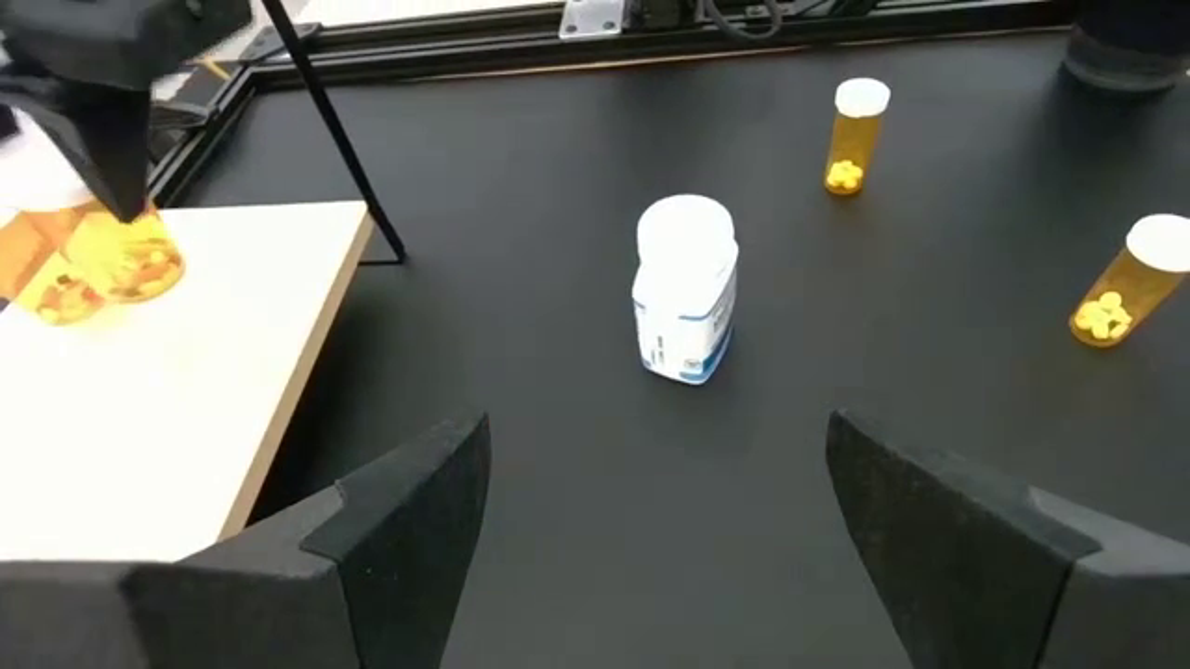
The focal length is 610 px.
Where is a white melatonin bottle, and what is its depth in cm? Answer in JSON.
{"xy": [687, 290], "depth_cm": 25.3}
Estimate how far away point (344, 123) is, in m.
0.49
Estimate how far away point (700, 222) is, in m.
0.25
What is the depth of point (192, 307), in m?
0.32
